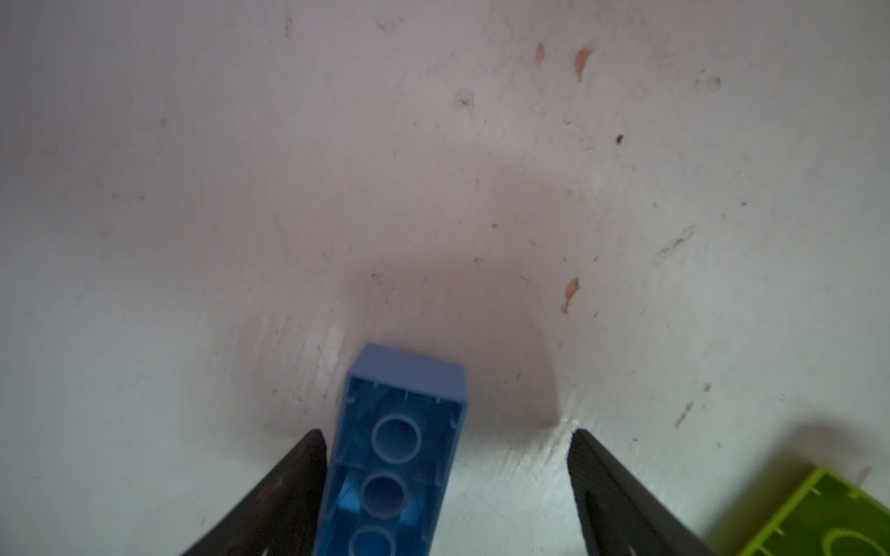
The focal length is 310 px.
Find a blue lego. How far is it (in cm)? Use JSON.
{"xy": [403, 408], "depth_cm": 7.9}
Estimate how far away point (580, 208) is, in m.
0.095
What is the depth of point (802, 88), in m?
0.090
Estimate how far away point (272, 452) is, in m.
0.106
